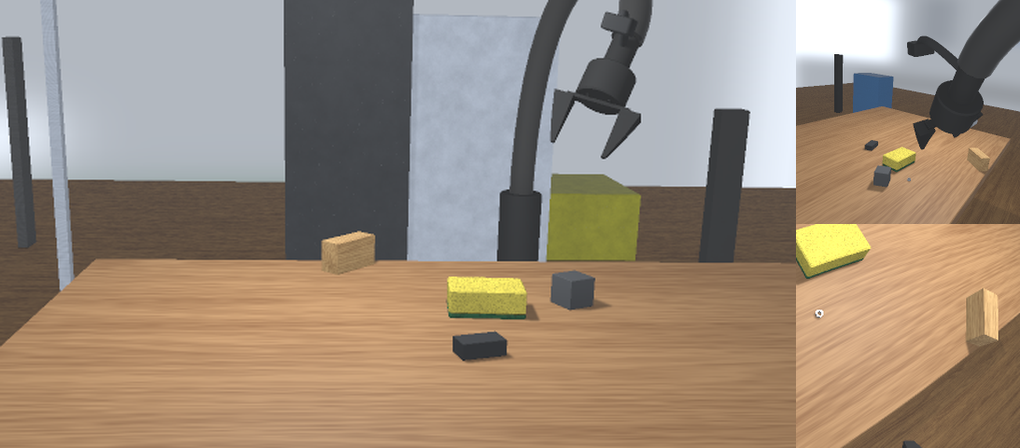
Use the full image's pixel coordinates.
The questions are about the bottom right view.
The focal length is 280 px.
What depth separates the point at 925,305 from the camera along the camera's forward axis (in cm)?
46.0

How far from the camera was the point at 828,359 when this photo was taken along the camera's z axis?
35.8 cm

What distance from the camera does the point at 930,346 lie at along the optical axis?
443 millimetres

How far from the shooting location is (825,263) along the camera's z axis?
0.359m

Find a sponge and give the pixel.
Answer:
(828, 246)

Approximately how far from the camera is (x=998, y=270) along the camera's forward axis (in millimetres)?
589

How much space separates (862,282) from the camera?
0.416 meters

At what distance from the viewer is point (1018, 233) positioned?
2.251 feet
